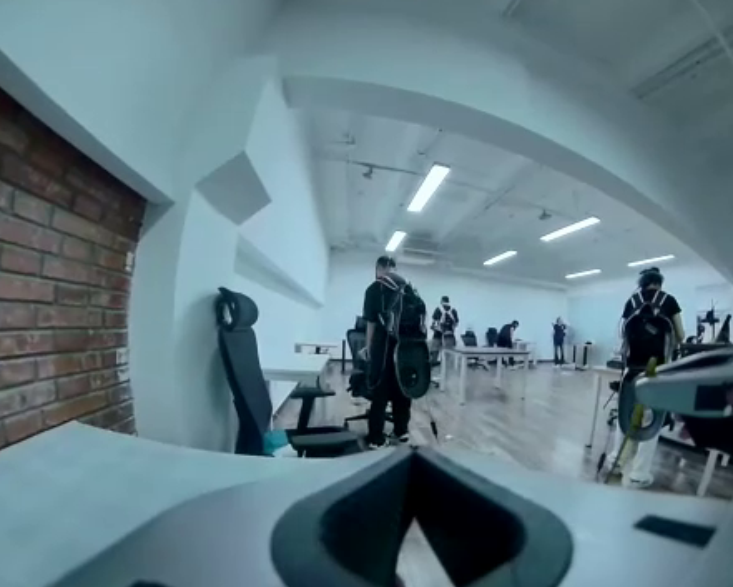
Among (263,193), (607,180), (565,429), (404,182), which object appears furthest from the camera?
(404,182)

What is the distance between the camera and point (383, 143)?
8.697 ft

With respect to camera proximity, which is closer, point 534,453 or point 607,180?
point 607,180

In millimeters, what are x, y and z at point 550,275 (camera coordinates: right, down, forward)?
(3567, -449, 4082)

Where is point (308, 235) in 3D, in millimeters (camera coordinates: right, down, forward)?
(-693, -689, 2993)

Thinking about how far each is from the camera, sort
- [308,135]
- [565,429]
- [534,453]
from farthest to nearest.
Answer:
[308,135]
[565,429]
[534,453]

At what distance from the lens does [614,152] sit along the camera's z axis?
3.684 ft

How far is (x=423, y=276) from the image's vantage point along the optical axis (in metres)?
4.491

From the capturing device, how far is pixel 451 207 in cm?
380.9

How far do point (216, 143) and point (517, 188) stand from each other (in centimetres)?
350.7

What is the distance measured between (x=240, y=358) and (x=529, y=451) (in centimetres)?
223.2

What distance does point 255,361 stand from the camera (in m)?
1.111

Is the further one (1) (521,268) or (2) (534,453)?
(1) (521,268)

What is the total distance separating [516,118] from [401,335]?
62.32 inches

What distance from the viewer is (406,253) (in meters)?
4.676

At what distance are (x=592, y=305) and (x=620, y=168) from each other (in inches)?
148.28

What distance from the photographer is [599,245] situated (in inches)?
142.25

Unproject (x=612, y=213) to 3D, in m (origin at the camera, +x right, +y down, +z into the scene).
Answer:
(3.836, -1.446, 2.800)

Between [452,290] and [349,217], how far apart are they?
2.284m

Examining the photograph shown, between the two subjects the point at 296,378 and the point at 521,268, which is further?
the point at 521,268

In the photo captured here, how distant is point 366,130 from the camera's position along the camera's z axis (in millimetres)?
2463

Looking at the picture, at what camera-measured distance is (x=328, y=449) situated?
0.812m

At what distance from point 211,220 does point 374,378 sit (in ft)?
5.130
